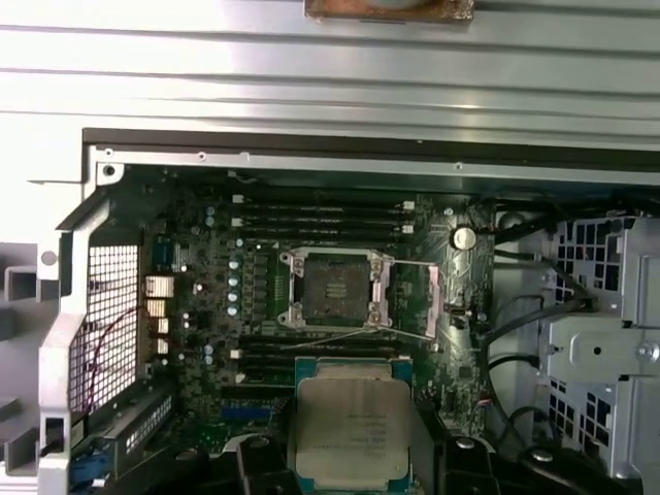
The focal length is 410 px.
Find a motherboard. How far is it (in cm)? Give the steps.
Location: (269, 275)
Edge pixels: (150, 314), (488, 322)
Size in pixels = √((488 − 150)² + (322 − 314)²) = 338 px
Physical size ≈ 29.8 cm
Distance = focal length × physical size / size in pixels = 410 × 29.8 / 338 = 36.1 cm
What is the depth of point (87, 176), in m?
0.218
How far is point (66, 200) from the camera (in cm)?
21.9
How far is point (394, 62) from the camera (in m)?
0.387
